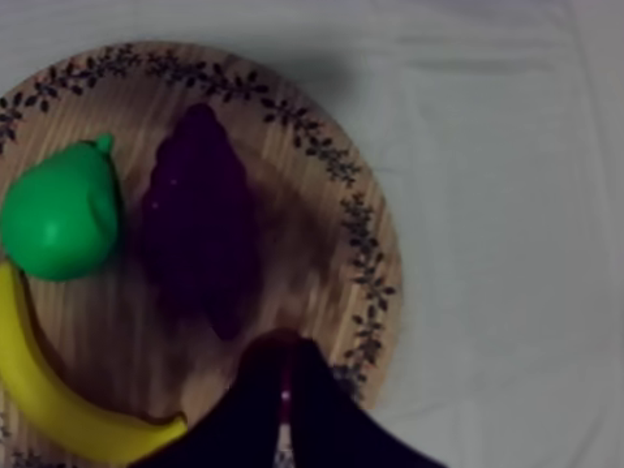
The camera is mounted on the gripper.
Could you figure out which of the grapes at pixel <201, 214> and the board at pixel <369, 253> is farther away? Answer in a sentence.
The more distant is the board.
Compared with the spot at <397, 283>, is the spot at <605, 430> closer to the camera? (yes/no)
No
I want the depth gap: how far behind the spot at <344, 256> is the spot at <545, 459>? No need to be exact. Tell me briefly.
By about 61 millimeters.
